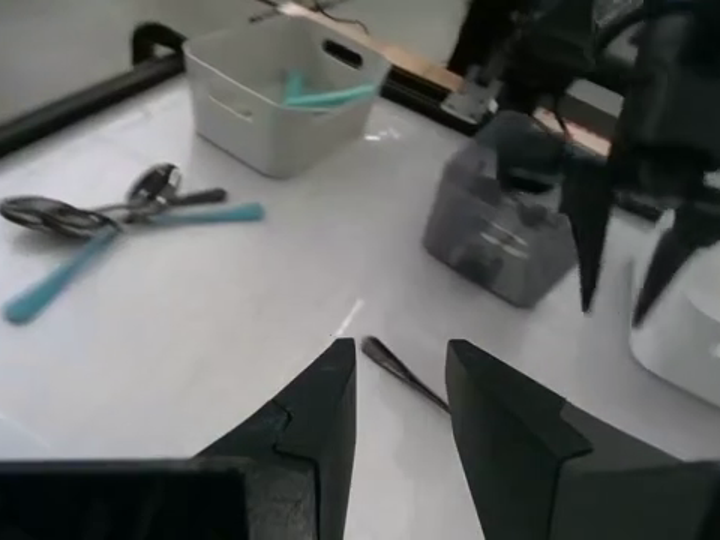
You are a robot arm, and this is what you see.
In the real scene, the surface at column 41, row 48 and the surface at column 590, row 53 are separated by 2.314 m, point to point.
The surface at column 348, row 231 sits 0.448 m from the camera.
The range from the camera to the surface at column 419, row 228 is 0.477 m.
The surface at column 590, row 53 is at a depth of 0.533 m.
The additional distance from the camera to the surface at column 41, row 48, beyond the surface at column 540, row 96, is 1.447 m.
